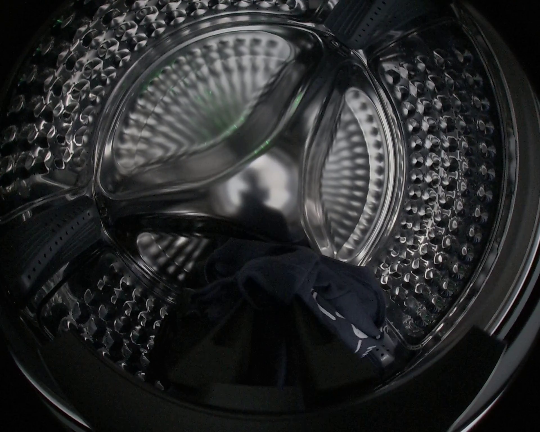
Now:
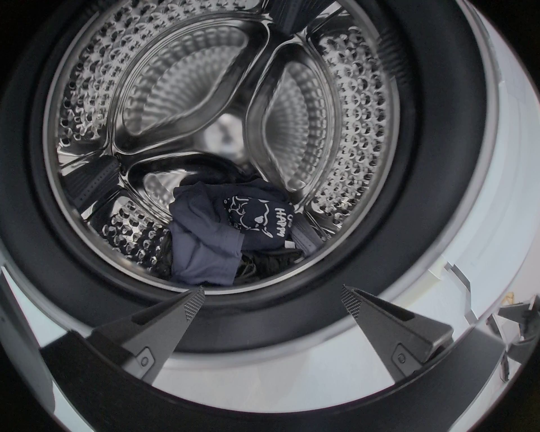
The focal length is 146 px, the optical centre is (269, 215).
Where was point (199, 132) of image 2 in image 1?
[219, 184]
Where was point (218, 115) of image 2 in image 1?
[255, 154]
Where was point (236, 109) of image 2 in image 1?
[282, 150]
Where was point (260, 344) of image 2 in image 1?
out of view
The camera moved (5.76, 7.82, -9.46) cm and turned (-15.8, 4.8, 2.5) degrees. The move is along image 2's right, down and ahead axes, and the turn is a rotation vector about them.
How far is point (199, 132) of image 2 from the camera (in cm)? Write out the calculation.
Match in image 1: (219, 184)
Lens distortion: too large to triangulate
Depth by eye: about 22.3 cm
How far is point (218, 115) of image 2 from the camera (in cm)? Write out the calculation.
Match in image 1: (255, 154)
Lens distortion: too large to triangulate
Depth by eye: about 21.3 cm
